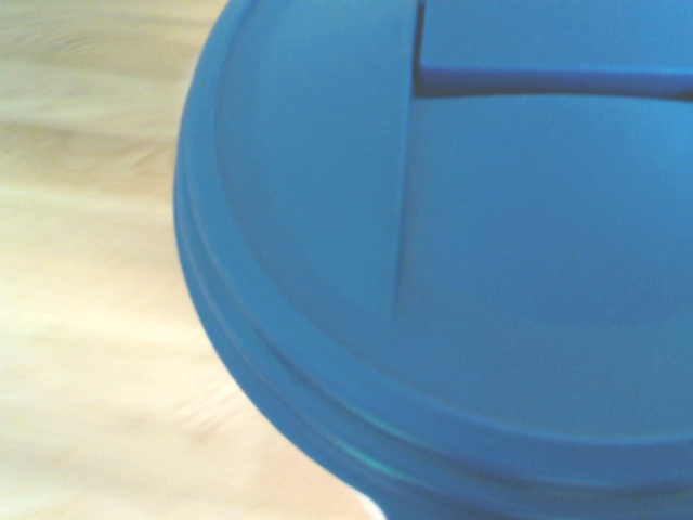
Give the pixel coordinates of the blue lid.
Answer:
(455,238)

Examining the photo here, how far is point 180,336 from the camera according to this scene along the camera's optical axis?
437mm

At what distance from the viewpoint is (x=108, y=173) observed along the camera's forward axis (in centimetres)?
47.1

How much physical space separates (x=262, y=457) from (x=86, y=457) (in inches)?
4.25

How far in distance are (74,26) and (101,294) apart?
21.5 centimetres

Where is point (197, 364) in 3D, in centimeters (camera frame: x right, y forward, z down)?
(-9.9, 43.2, 7.3)

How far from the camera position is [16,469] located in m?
0.404

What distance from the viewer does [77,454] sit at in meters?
0.409

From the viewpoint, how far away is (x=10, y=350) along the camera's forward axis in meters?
0.427

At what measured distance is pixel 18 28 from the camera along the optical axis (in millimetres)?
502

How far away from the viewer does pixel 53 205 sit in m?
0.461

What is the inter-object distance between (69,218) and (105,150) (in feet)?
0.185

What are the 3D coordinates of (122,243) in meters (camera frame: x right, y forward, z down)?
(-0.155, 0.455, -0.007)

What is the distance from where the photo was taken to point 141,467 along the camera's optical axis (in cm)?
41.0

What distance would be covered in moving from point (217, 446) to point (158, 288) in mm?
112
